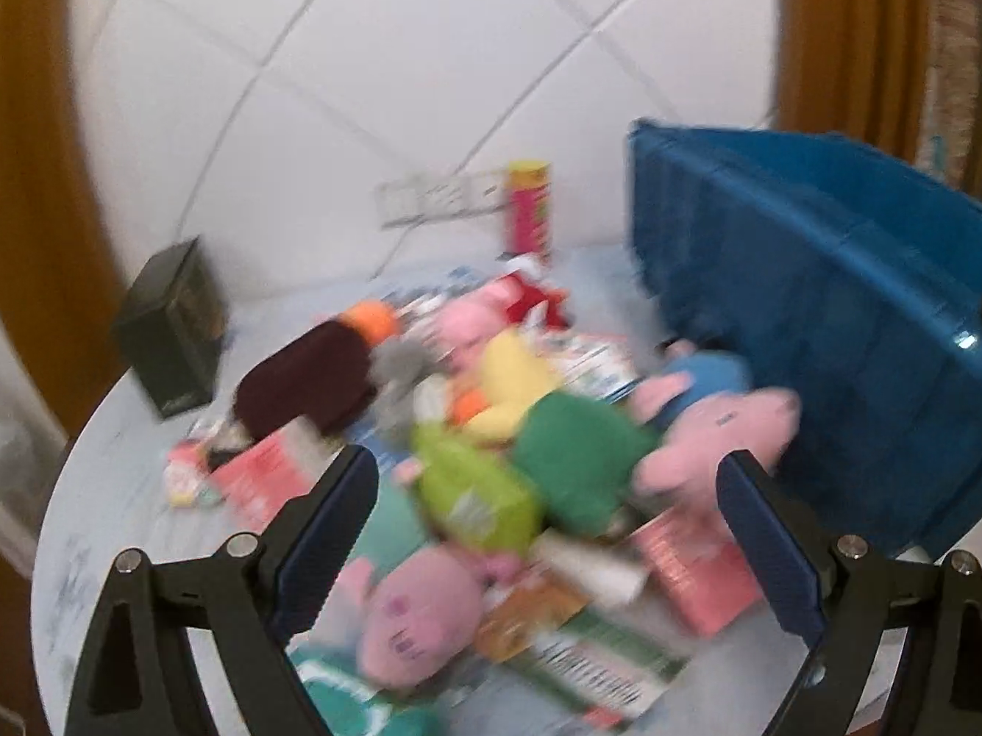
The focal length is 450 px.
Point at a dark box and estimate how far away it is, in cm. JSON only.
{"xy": [170, 324], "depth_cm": 46.5}
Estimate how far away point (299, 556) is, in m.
0.069
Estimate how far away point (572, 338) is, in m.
0.567
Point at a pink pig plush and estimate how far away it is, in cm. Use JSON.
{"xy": [721, 424], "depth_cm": 30.1}
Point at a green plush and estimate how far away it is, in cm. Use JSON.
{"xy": [574, 447], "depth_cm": 34.6}
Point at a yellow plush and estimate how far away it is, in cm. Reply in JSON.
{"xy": [513, 378], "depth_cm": 39.0}
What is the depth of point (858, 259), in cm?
25.4
